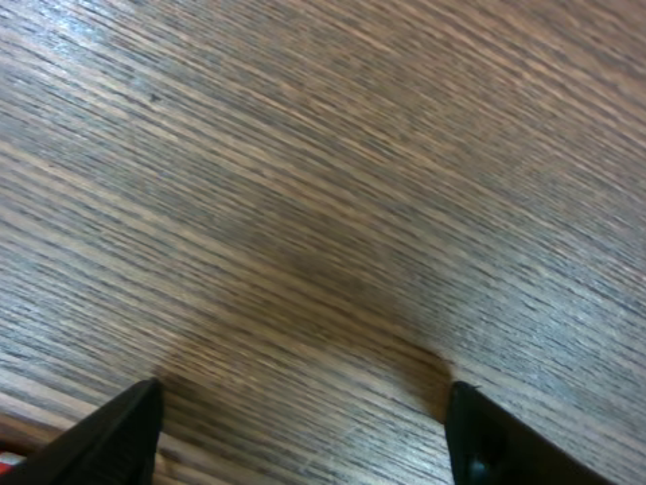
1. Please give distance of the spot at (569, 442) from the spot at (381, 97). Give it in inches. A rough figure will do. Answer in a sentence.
The spot at (569, 442) and the spot at (381, 97) are 4 in apart.
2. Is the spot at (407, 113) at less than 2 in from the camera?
No.
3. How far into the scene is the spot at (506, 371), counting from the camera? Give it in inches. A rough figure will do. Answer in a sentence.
The estimated depth of the spot at (506, 371) from the camera is 4 in.
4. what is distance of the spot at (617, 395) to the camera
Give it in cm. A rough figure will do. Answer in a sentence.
In this image, the depth of the spot at (617, 395) is roughly 10 cm.
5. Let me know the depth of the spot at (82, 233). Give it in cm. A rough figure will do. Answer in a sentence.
From where the picture was taken, the spot at (82, 233) is about 9 cm away.
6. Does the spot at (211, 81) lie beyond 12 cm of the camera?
No.
